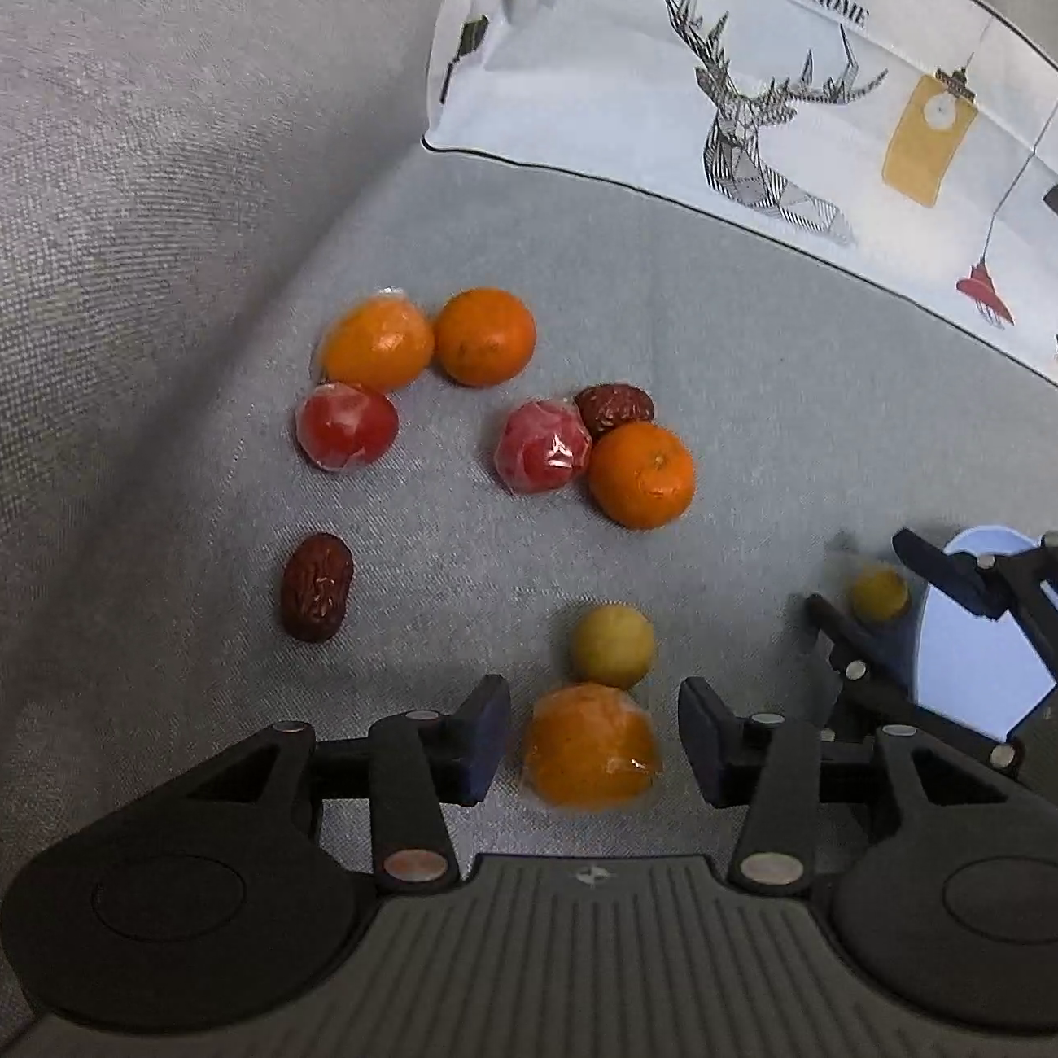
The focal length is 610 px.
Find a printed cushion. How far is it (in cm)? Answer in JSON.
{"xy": [900, 147], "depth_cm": 34.9}
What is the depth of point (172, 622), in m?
0.163
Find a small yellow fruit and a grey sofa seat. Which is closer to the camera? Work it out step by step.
Small yellow fruit: pixel (613, 644), depth ≈ 19.1 cm
Grey sofa seat: pixel (779, 406), depth ≈ 27.5 cm
Comparison: 19.1 < 27.5
Answer: small yellow fruit
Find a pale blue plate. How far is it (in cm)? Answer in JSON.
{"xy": [972, 667], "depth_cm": 24.8}
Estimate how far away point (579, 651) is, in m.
0.195
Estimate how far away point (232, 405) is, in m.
0.195
